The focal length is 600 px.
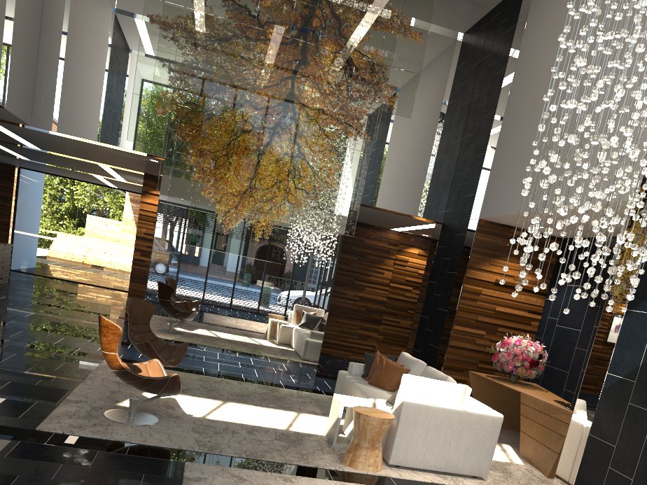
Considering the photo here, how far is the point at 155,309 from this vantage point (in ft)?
24.2

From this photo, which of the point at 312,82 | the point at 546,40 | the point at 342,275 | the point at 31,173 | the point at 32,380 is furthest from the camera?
the point at 31,173

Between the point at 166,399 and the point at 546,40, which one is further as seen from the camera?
the point at 546,40

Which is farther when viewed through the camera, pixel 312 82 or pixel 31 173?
pixel 31 173

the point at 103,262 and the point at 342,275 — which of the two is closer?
the point at 342,275

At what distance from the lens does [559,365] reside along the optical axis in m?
8.01

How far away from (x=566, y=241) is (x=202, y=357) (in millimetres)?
5600

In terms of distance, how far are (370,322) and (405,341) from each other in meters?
0.89

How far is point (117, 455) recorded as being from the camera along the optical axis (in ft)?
14.3

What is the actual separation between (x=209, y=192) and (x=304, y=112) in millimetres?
1649

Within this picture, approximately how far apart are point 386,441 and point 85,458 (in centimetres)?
275

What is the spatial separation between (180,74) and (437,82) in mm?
3886

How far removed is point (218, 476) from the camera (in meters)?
4.27

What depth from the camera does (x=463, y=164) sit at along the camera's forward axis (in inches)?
383

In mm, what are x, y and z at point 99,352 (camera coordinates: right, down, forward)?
(-3081, 1474, 8174)

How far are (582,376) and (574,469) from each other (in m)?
2.57

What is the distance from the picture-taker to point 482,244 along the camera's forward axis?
8.63 m

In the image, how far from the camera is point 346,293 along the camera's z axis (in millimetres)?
12697

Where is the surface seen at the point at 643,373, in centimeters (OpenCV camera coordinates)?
(255, 102, 471)

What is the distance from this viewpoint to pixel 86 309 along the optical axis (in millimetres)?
12255

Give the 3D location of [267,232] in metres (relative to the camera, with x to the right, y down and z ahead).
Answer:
(-0.76, -0.12, 8.58)

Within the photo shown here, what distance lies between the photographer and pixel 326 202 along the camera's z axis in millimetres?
8734

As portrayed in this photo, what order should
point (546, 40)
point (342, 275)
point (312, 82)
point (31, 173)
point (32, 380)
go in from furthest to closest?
point (31, 173), point (342, 275), point (312, 82), point (546, 40), point (32, 380)
